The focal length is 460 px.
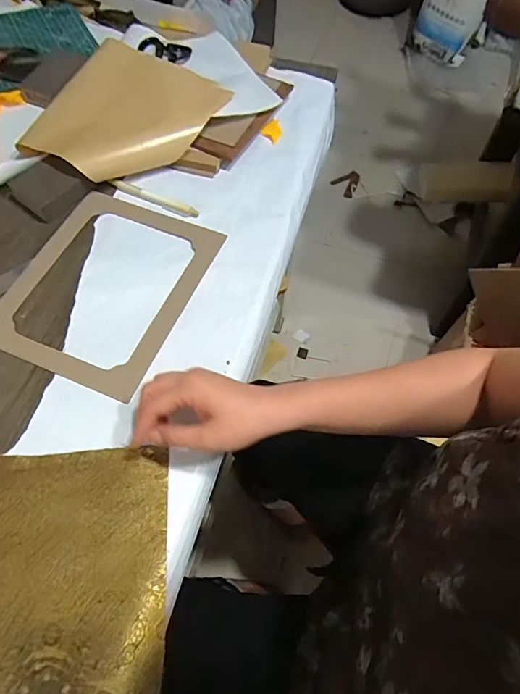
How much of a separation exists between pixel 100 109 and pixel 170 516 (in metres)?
0.563

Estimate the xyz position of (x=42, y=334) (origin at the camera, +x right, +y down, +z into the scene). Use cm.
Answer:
(-24.4, -1.3, 50.7)

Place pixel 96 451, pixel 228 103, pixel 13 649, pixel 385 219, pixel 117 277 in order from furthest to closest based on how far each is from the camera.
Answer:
pixel 385 219 > pixel 228 103 > pixel 117 277 > pixel 96 451 > pixel 13 649

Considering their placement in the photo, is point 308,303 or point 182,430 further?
point 308,303

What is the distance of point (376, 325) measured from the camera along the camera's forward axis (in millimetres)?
1374

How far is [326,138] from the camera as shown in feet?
2.434

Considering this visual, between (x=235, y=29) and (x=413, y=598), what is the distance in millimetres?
1574

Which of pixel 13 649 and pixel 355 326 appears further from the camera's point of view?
pixel 355 326

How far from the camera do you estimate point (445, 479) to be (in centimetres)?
30.7

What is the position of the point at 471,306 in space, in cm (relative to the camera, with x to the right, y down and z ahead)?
(48.6, -8.9, 107.9)

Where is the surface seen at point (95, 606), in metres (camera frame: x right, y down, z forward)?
(-0.141, 0.223, 0.374)

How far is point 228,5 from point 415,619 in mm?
1616

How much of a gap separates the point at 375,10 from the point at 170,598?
257.4 cm

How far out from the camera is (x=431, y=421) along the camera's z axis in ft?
1.388

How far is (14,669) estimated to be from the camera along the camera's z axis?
348 mm

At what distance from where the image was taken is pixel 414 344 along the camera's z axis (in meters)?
1.339

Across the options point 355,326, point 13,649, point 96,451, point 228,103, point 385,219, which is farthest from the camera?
point 385,219

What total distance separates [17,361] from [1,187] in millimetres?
263

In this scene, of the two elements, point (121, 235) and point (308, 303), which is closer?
point (121, 235)

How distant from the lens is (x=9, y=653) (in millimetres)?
354

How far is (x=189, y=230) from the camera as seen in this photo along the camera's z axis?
0.594 metres

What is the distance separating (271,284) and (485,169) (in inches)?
42.53

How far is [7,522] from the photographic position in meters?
0.405
